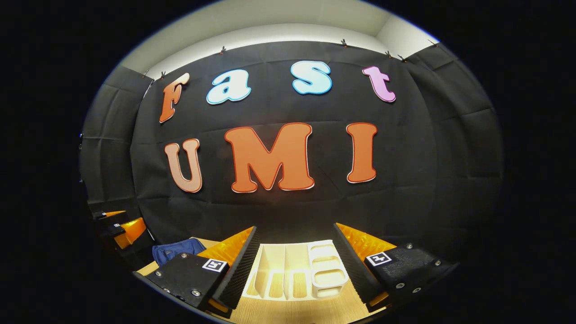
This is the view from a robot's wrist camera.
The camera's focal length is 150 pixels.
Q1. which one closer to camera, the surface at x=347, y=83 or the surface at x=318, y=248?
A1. the surface at x=318, y=248

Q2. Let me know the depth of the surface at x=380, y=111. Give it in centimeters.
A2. 66.0cm

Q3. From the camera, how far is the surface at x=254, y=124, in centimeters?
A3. 69.0cm

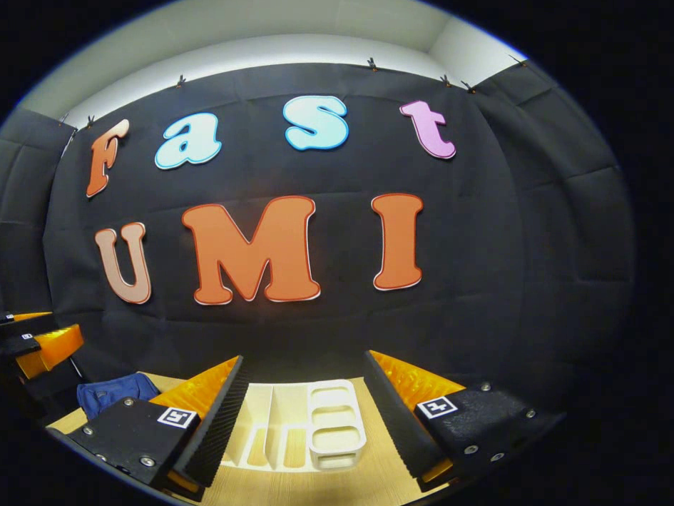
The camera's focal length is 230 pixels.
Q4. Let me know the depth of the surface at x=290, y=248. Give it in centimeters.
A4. 68.2cm

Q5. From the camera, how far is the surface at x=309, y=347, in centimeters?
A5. 69.1cm

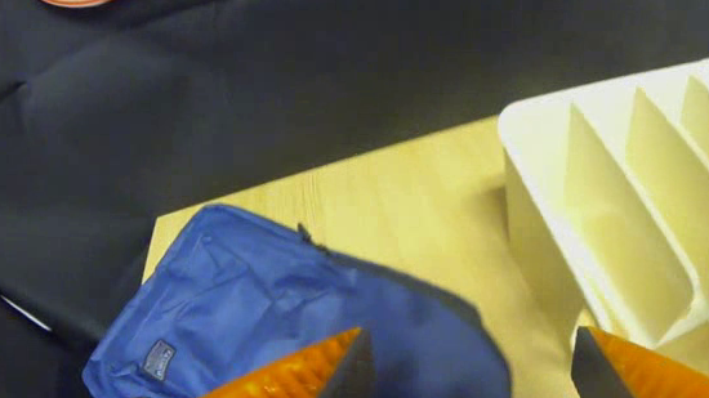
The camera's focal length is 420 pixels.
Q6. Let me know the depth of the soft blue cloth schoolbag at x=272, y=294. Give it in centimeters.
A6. 37.8cm

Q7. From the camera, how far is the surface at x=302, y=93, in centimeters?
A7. 51.2cm

